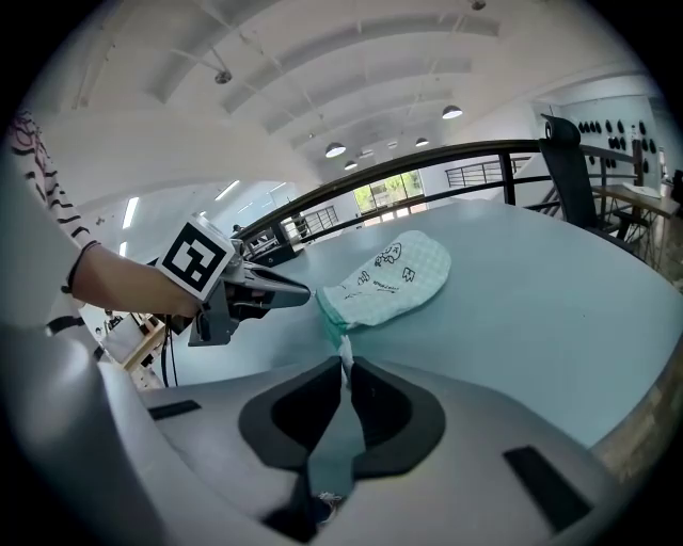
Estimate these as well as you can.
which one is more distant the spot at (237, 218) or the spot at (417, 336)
the spot at (237, 218)
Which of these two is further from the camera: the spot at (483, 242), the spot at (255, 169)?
the spot at (255, 169)
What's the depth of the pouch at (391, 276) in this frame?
245mm
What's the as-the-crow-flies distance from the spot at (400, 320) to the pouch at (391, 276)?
75mm
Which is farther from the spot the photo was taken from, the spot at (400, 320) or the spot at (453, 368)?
the spot at (400, 320)
